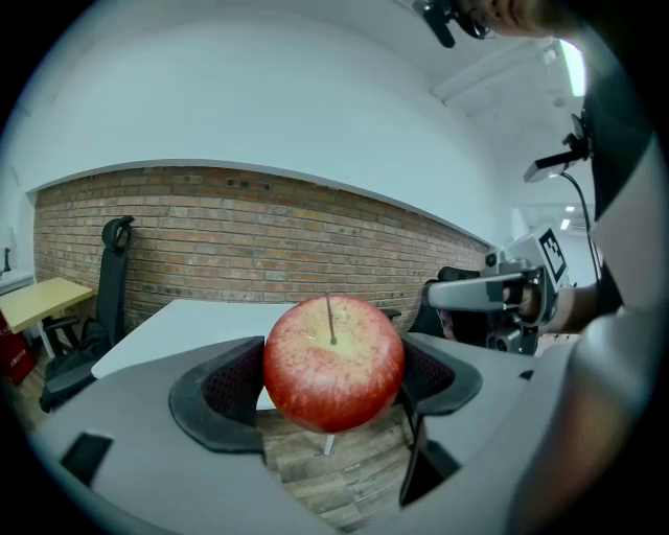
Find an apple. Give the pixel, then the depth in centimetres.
(331, 362), 7cm
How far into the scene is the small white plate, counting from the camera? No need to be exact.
Small white plate not found
